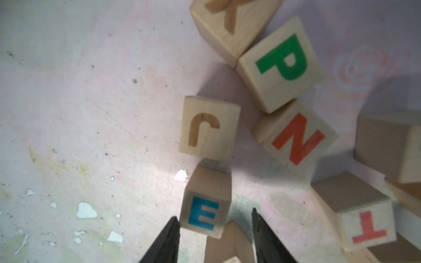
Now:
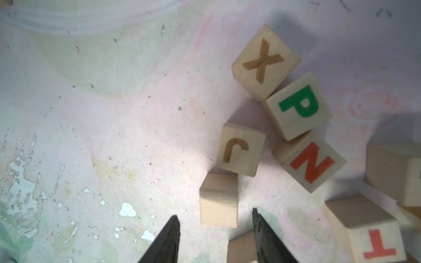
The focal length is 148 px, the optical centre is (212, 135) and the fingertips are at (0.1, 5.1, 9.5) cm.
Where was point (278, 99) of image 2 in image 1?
[255, 56]
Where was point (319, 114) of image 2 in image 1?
[307, 75]
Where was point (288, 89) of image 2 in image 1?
[268, 42]
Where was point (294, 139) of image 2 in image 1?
[276, 111]
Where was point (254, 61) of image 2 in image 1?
[220, 0]
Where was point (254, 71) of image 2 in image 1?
[221, 15]
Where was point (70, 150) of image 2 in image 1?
out of view
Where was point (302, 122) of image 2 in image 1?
[286, 87]
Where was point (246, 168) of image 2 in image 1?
[218, 151]
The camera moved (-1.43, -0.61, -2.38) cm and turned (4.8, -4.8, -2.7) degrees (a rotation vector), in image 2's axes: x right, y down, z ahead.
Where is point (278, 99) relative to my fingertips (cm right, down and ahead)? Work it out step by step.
Match in image 1: (255, 56)
Lens distortion: small
With the camera's turn undone = (255, 56) rotated by (-4.8, 4.8, 2.7) degrees = (270, 72)
Shift in y = 72 - 99 = -27 px
Pixels from centre = 72 - 135 = -63 px
Depth = (focal length * move down - pixels from centre * move ahead) / shift = (148 * (-0.61) - (-63) * (-2.38)) / (-27) = (-90.28 - 149.94) / (-27) = -240.22 / (-27) = 8.9 cm
Right of the camera = (x - centre x) * depth / focal length = (278 - 212) * 8.9 / 148 = 4.0 cm
Down from the camera = (y - centre y) * depth / focal length = (99 - 135) * 8.9 / 148 = -2.2 cm
Offset = (right, down, depth) - fingertips = (4.0, -2.2, 8.9) - (0.1, 5.1, 9.5) = (3.9, -7.3, -0.6) cm
Between the fingers? no
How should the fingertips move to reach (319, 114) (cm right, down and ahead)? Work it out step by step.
Match in image 1: (307, 75)
Lens distortion: small
With the camera's turn undone = (307, 75) rotated by (-4.8, 4.8, 2.7) degrees = (325, 91)
Shift in y = 91 - 114 = -23 px
Pixels from centre = 91 - 135 = -44 px
Depth = (focal length * move down - pixels from centre * move ahead) / shift = (148 * (-0.61) - (-44) * (-2.38)) / (-23) = (-90.28 - 104.72) / (-23) = -195 / (-23) = 8.5 cm
Right of the camera = (x - centre x) * depth / focal length = (319 - 212) * 8.5 / 148 = 6.1 cm
Down from the camera = (y - centre y) * depth / focal length = (114 - 135) * 8.5 / 148 = -1.2 cm
Offset = (right, down, depth) - fingertips = (6.1, -1.2, 8.5) - (0.1, 5.1, 9.5) = (6.0, -6.3, -1.0) cm
Between the fingers? no
